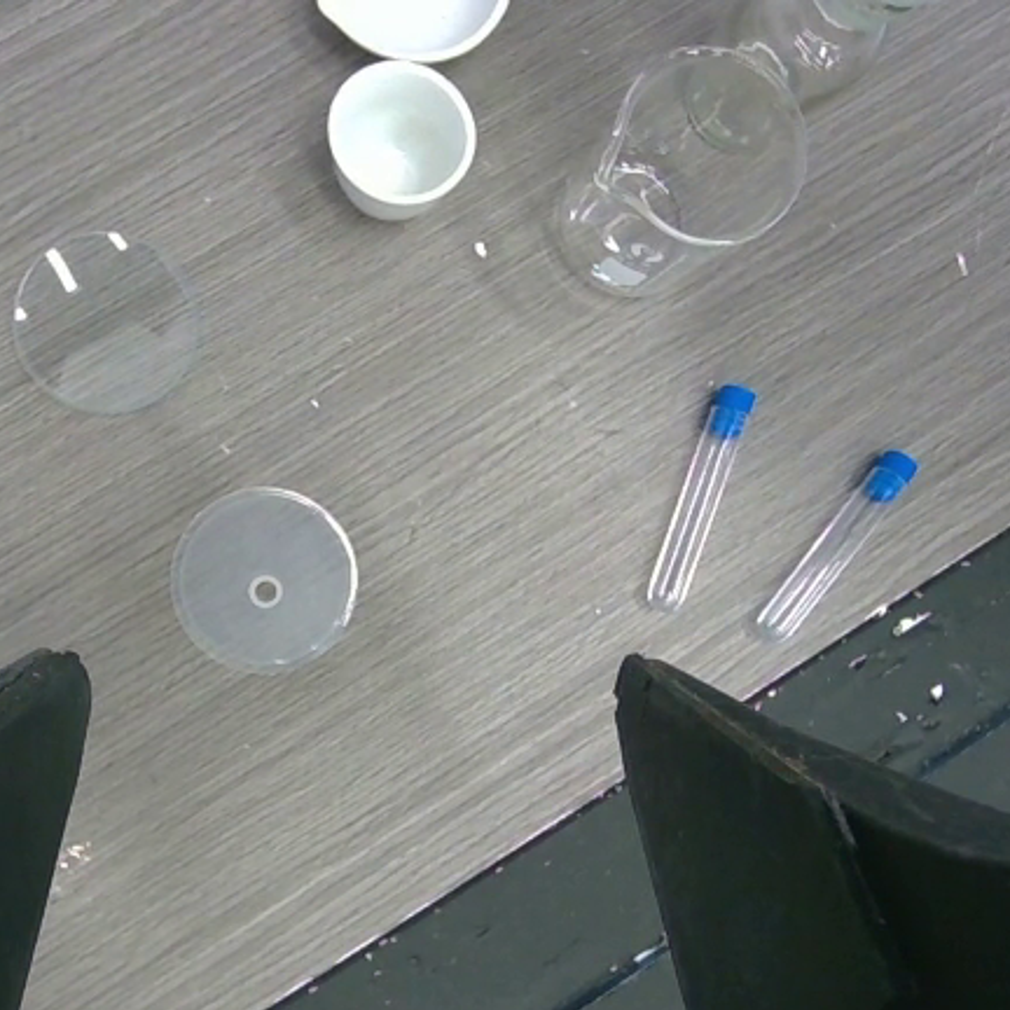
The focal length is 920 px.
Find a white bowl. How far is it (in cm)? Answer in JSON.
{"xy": [403, 139], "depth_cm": 30.1}
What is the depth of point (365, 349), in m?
0.319
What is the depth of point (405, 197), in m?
0.283
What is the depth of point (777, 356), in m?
0.336
